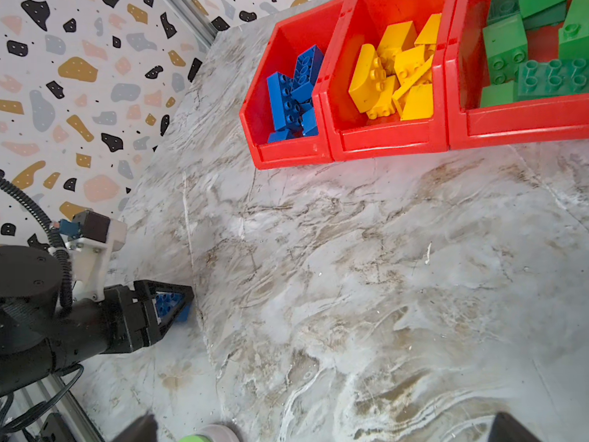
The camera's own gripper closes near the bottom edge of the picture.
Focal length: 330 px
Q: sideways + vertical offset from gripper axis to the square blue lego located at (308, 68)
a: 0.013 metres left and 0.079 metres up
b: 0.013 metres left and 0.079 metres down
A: a
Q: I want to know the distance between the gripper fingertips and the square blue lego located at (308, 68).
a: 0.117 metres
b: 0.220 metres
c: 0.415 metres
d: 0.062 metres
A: c
